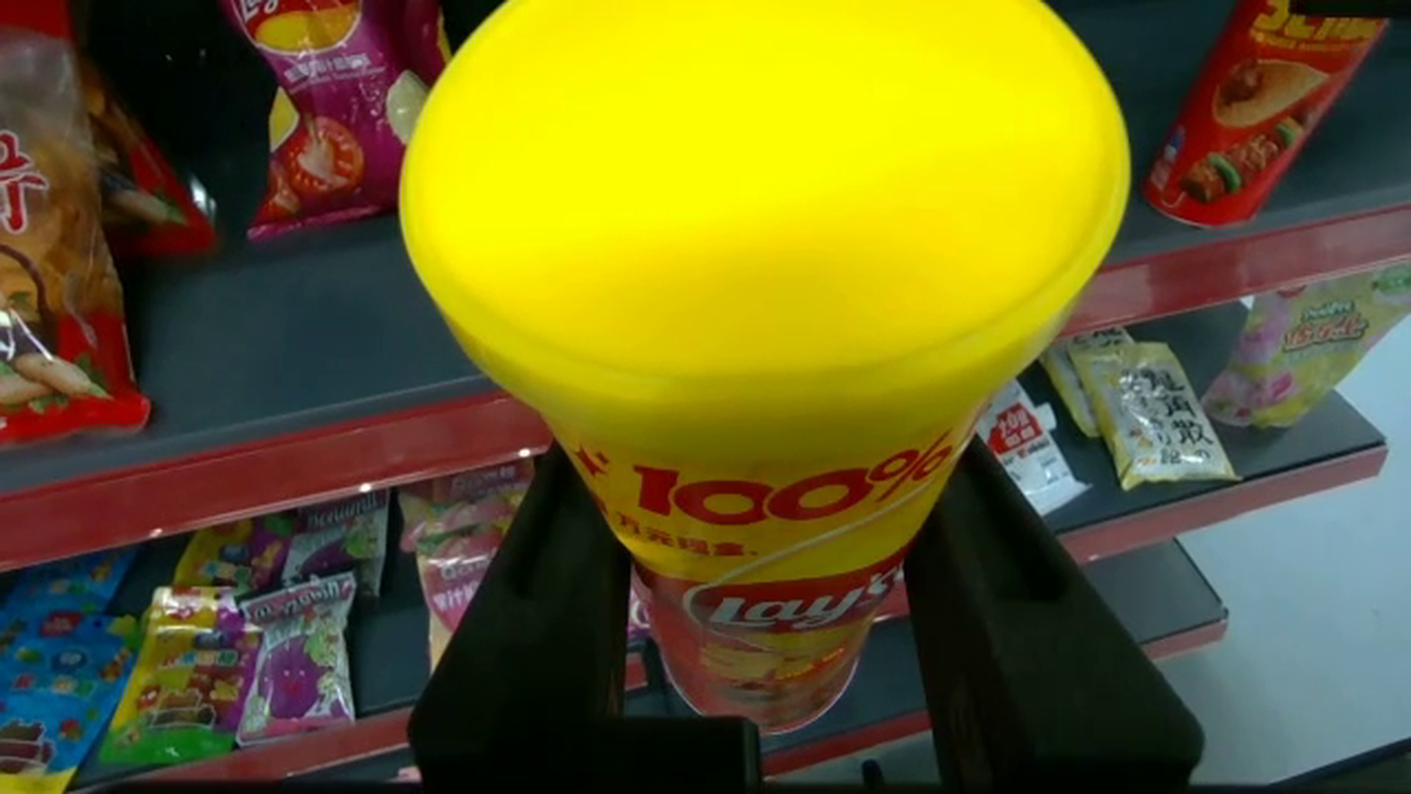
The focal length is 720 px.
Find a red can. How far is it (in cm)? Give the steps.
Pixel: (1286, 56)
Opposite edges: (1204, 68), (1305, 139)
Span in pixels = √((1305 − 1204)² + (139 − 68)²) = 123 px
Physical span ≈ 6.6 cm
Distance from the camera = focal length × physical span ÷ span in pixels = 720 × 6.6 ÷ 123 = 38.6 cm
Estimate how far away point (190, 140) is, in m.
0.497
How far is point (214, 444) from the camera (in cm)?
34.3
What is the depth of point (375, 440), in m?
0.349
